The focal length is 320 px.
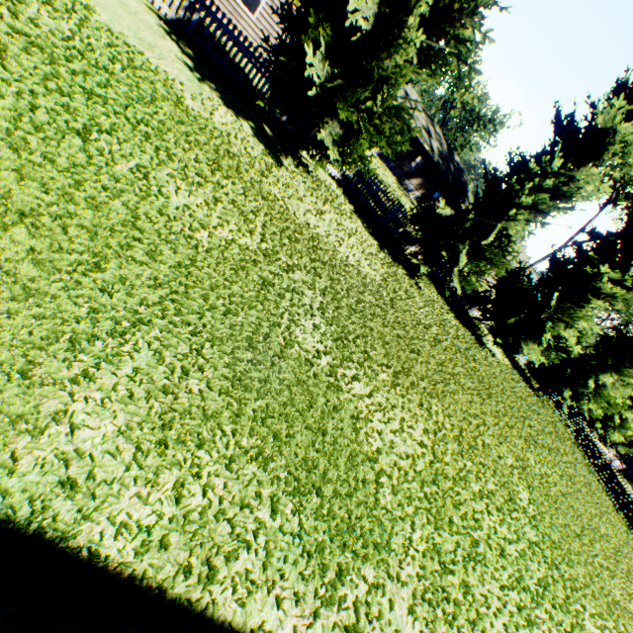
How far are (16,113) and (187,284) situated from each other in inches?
108

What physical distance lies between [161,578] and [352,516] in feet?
7.87

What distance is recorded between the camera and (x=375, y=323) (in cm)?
796

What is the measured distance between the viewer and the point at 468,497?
658cm

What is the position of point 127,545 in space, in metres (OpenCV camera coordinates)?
(-1.41, 1.70, 2.36)

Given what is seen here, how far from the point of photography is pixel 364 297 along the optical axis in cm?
856

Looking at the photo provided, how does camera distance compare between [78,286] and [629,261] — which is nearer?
[78,286]

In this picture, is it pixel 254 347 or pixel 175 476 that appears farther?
pixel 254 347

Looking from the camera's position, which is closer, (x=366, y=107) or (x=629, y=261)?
(x=366, y=107)

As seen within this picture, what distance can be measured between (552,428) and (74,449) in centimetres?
2421

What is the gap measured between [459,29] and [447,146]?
114ft

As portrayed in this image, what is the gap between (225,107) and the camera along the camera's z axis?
8.83 metres

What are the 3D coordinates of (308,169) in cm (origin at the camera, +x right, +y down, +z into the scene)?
(-31, -534, 1152)

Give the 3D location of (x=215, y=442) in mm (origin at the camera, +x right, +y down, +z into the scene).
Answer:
(-1035, 1288, 3232)

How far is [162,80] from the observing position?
6.83m

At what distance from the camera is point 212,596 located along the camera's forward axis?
2561 millimetres

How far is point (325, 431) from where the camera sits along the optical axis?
448 centimetres

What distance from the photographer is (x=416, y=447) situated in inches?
246

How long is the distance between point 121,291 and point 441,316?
1315 cm

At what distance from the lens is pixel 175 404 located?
321 cm

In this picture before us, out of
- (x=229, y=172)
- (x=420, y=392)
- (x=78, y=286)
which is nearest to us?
(x=78, y=286)

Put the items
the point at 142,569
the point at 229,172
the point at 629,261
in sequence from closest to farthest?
1. the point at 142,569
2. the point at 229,172
3. the point at 629,261

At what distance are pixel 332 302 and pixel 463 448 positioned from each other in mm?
4974
